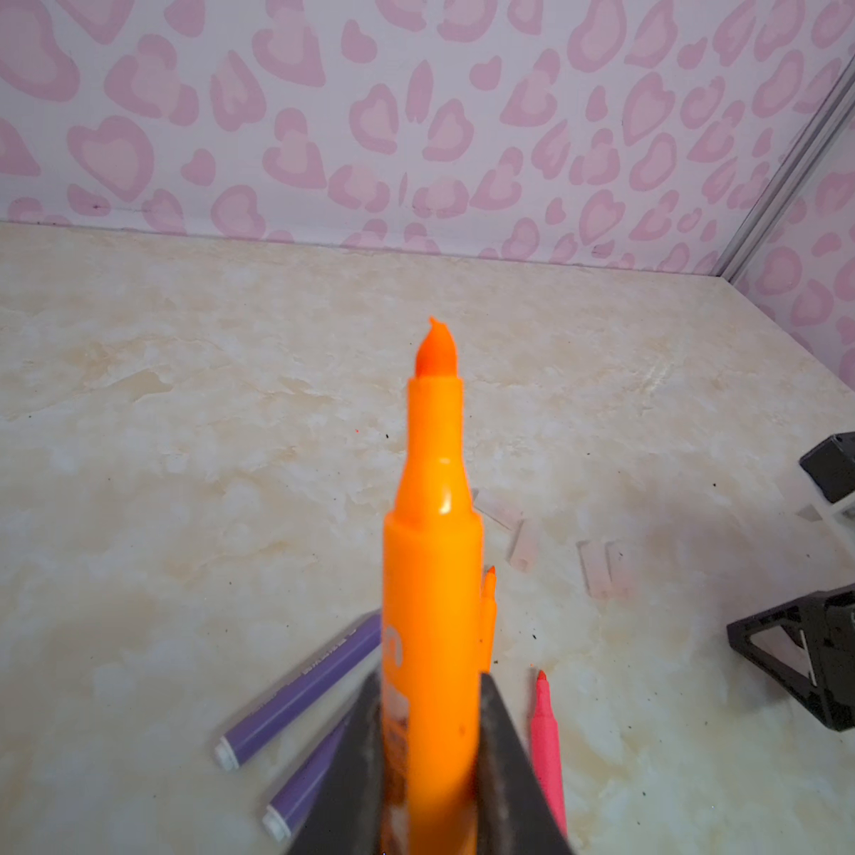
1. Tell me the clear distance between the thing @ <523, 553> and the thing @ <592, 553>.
0.033 m
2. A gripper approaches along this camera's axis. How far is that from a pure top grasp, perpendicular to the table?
46 deg
